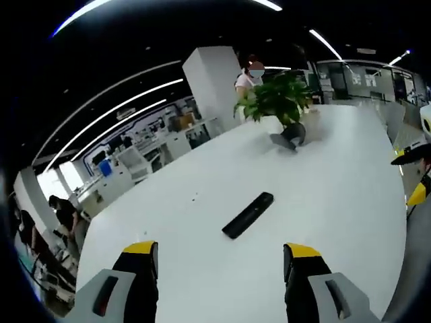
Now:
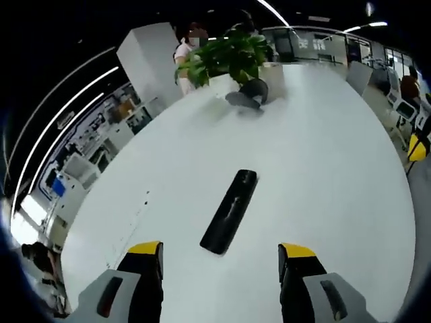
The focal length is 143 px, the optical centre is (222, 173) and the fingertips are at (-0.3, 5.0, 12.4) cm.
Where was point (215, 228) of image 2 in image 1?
[235, 222]
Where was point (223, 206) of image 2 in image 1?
[246, 211]
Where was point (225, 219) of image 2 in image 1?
[245, 219]
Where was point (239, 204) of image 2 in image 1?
[256, 212]
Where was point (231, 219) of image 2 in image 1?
[248, 220]
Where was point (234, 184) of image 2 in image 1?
[256, 200]
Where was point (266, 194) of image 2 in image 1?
[279, 211]
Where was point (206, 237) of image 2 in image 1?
[228, 226]
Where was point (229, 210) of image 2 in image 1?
[249, 214]
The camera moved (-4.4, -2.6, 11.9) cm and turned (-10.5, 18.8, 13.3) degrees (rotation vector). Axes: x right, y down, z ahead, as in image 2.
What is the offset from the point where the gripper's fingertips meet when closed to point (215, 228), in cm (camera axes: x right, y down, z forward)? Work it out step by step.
Match in image 1: (235, 222)
Lens distortion: small
With the camera's turn undone = (235, 222) rotated by (10.5, -18.8, -13.3) degrees = (196, 196)
Shift in y = 196 − 228 = -32 px
Pixels from centre = 196 − 173 = 23 px
Depth = (focal length × move down − pixels from centre × move ahead) / shift = (143 × (-2.6) − 23 × 11.9) / (-32) = (-371.8 − 273.7) / (-32) = -645.5 / (-32) = 20.2 cm
Right of the camera ≈ -1.2 cm
Down from the camera ≈ 8.3 cm
Offset = (right, down, depth) − fingertips = (-1.2, 8.3, 20.2) − (-0.3, 5.0, 12.4) = (-0.9, 3.3, 7.8) cm
If I closed now, would that point be between the fingertips? no
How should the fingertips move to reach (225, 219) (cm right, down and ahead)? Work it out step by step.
Match in image 1: (245, 219)
Lens distortion: small
With the camera's turn undone = (245, 219) rotated by (10.5, -18.8, -13.3) degrees = (205, 190)
Shift in y = 190 − 219 = -29 px
Pixels from centre = 190 − 173 = 17 px
Depth = (focal length × move down − pixels from centre × move ahead) / shift = (143 × (-2.6) − 17 × 11.9) / (-29) = (-371.8 − 202.3) / (-29) = -574.1 / (-29) = 19.8 cm
Right of the camera ≈ 0.4 cm
Down from the camera ≈ 6.6 cm
Offset = (right, down, depth) − fingertips = (0.4, 6.6, 19.8) − (-0.3, 5.0, 12.4) = (0.7, 1.6, 7.4) cm
If I closed now, would that point be between the fingertips? no
